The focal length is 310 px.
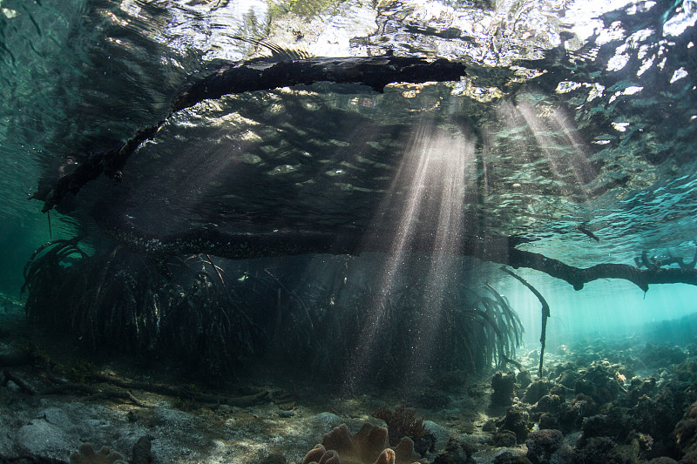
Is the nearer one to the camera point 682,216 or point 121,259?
point 121,259

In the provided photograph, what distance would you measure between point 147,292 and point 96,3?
279 inches

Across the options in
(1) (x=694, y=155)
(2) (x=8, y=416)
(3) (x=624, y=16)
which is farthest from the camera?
(1) (x=694, y=155)

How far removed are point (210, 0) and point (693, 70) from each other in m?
9.05

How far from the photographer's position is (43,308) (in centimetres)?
1015

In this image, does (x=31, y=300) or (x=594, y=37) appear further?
(x=31, y=300)

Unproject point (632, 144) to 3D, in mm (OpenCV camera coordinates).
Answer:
(7380, -2290, 7992)

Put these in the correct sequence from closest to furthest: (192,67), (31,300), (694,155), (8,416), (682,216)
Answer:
1. (8,416)
2. (192,67)
3. (694,155)
4. (31,300)
5. (682,216)

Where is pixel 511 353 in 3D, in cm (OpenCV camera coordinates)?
(1007, 752, 1894)

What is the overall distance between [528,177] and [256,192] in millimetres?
8625

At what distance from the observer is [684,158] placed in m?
8.75

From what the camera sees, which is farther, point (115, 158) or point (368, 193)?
point (368, 193)

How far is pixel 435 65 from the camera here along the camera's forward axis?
3475 mm

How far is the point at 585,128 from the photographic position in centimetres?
751

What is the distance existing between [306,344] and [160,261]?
5660 millimetres

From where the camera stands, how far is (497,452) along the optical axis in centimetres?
538

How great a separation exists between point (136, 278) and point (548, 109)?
12.2m

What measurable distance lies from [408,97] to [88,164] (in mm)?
6210

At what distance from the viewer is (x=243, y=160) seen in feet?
28.0

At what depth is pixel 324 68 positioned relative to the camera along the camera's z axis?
154 inches

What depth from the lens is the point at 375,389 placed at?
10094 mm

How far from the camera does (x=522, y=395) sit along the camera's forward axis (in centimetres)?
1128

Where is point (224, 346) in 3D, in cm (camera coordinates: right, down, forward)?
(-335, 310, 829)
